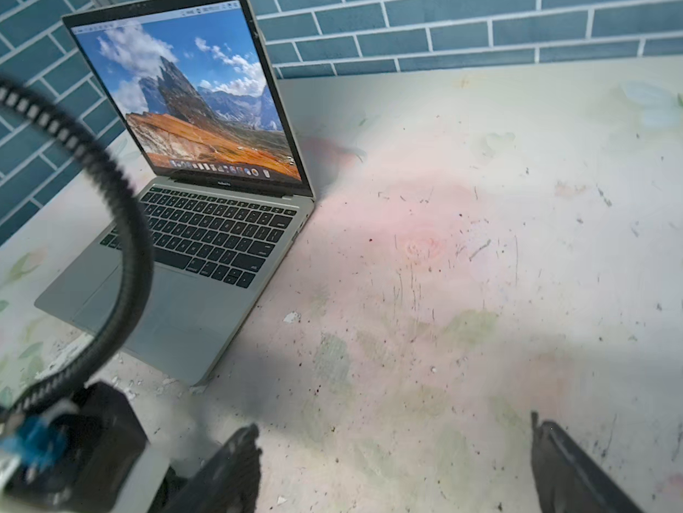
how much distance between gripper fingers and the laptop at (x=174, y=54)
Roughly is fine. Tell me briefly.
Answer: Something like 17 in.
